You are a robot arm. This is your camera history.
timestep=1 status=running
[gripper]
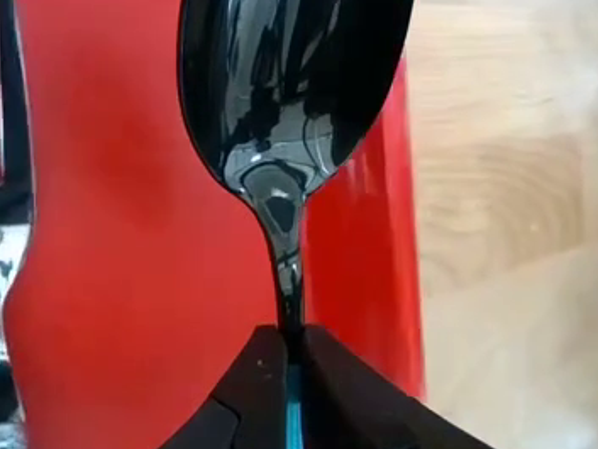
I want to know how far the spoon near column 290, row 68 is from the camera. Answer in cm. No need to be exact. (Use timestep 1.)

9

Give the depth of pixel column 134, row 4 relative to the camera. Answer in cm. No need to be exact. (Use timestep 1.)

12

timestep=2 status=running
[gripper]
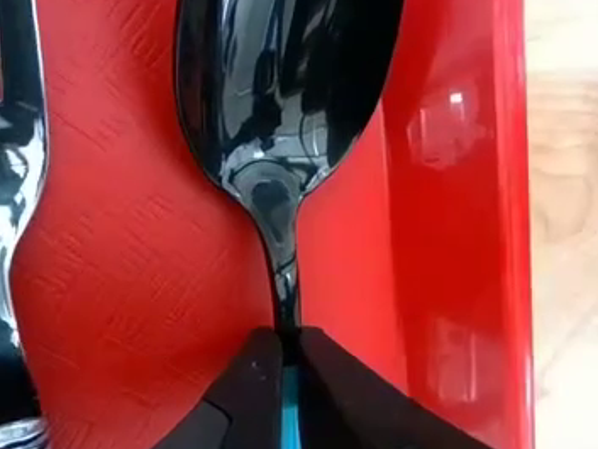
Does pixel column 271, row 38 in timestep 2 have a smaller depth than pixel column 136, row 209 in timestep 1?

yes

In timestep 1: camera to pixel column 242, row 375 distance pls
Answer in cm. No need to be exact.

8

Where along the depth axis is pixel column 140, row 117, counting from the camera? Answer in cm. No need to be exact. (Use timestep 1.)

12

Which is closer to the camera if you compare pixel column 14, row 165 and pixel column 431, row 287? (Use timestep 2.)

pixel column 14, row 165

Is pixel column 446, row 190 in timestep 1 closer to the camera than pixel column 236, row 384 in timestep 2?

no

